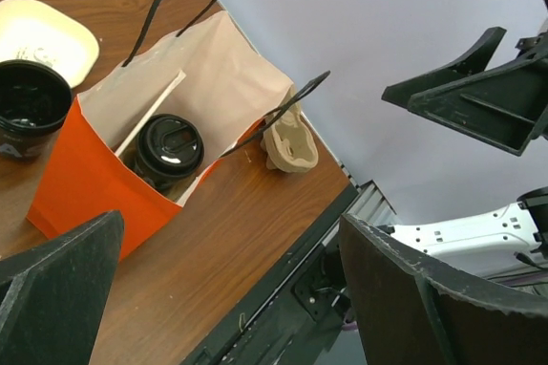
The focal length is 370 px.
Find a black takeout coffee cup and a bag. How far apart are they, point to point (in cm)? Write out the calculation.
Black takeout coffee cup: pixel (24, 96), depth ≈ 43.9 cm
Bag: pixel (231, 87), depth ≈ 44.3 cm
Gap in the image plane ≈ 24.7 cm
Depth gap = 44.3 - 43.9 = 0.4 cm
Straight-line distance = sqrt(gap in the image plane^2 + depth gap^2) = sqrt(24.7^2 + 0.4^2) = 24.7 cm
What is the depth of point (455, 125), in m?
0.272
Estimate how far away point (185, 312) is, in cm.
50.0
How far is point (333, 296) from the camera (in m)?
0.649
